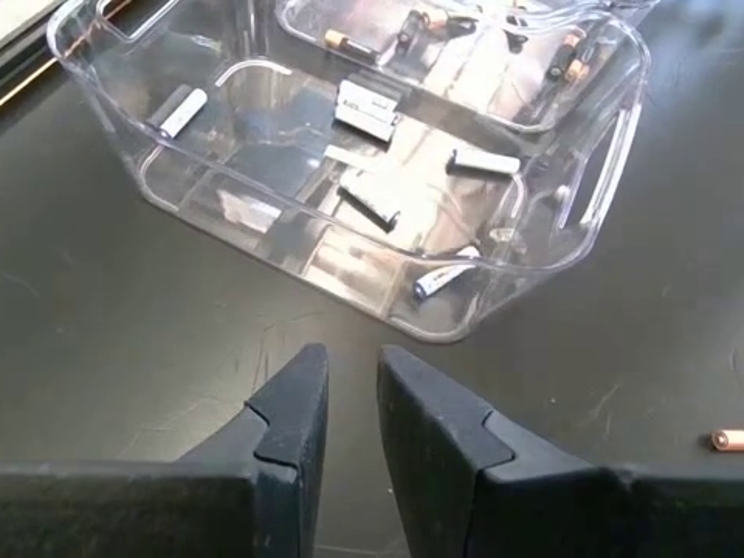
what sideways move puts the gripper in line with the white battery at 188,109? Roughly is fine.
Left by 88 millimetres.
How far is the dark copper-tipped battery at 732,440 from my fingertips? Roughly is fine.
~251 millimetres.
For a straight-on approach to the silvery-white battery at 467,157, what lateral and vertical repositioning does the gripper need first? Roughly is fine.
Right by 93 millimetres / up by 22 millimetres.
Report the white battery at 188,109's offset above or below the gripper's aim line in the gripper's own frame. Roughly is fine.
Up by 51 millimetres.
How far must the jaws travel forward to reach the level of the white battery at 188,109? Roughly is fine.
~250 millimetres.
Given the gripper's current pointing direction, how far ahead of the fingertips is the silvery-white battery at 467,157? Roughly is fine.
~234 millimetres.
